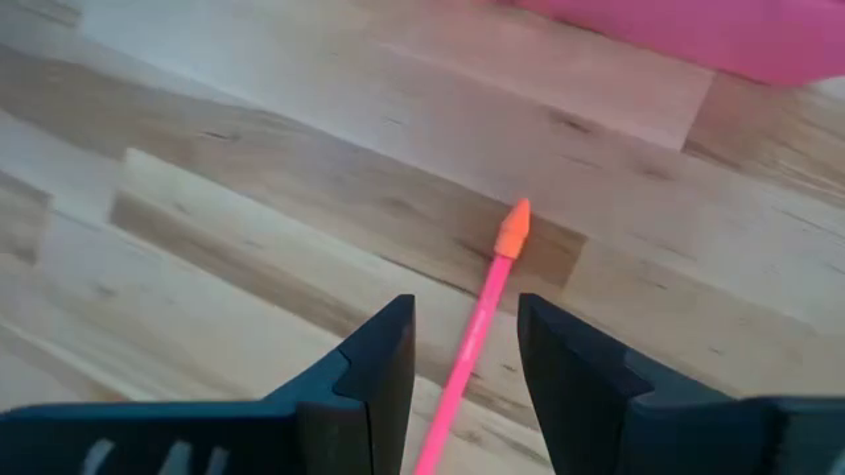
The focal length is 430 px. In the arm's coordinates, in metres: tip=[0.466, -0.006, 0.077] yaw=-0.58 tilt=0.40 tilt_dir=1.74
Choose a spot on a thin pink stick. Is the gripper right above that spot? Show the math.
Thin pink stick: pixel (478, 317)
Going straight down, the gripper lands at: (505, 270)
Offset right in the image ~ -0.011 m
Offset up in the image ~ -0.022 m
Image right, in the arm's axes = (cos(yaw), sin(yaw)) = (cos(-0.58), sin(-0.58)) = (0.836, -0.548)
Image up, in the arm's axes = (-sin(yaw), cos(yaw)) = (0.548, 0.836)
Move = offset right * image right + offset up * image up = -0.011 * (0.836, -0.548) + (-0.022) * (0.548, 0.836) = (-0.021, -0.012) m
Goal = tip + move = (0.466, -0.006) + (-0.021, -0.012) = (0.445, -0.018) m
Length of the move = sqrt((-0.021)**2 + (-0.012)**2) = 0.024 m
Lined up (within 0.02 m)? 0.024 >= 0.02, so no
